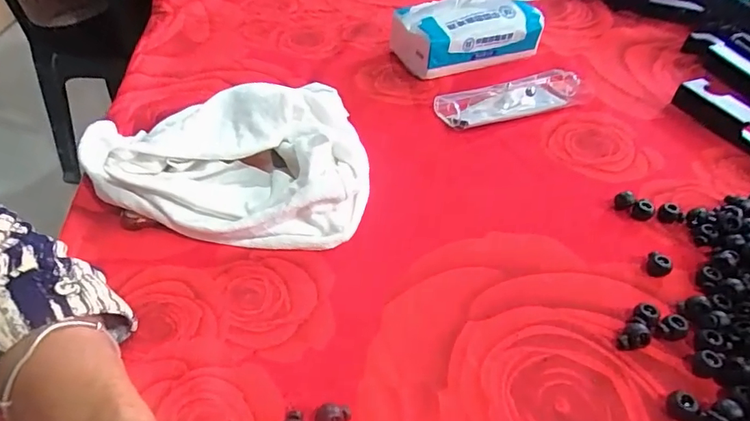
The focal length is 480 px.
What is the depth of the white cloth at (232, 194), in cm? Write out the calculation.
Endpoints: (80, 166), (369, 166)
Actual size ≈ 24.4 cm
Size in pixels = 369 − 80 = 289 px
Depth = focal length × actual size / size in pixels = 480 × 24.4 / 289 = 40.5 cm
